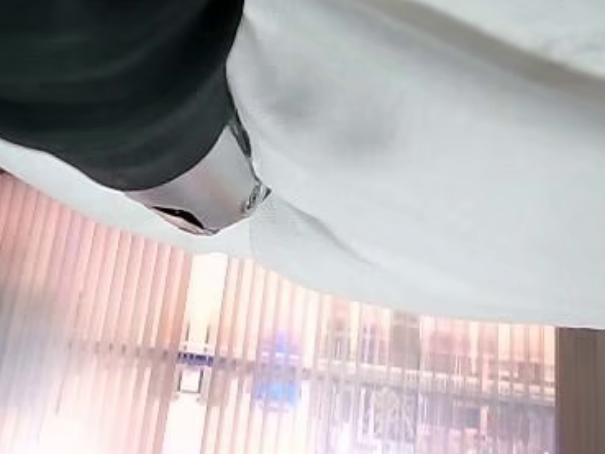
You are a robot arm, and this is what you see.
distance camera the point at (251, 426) 1.87 m.
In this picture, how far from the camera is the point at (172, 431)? 1.89 m.
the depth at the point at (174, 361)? 1.94 m.
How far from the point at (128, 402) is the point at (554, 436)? 1.48 m.
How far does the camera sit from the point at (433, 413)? 1.84 m.
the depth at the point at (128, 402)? 1.93 m.
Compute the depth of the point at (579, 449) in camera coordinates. 1.79 m.
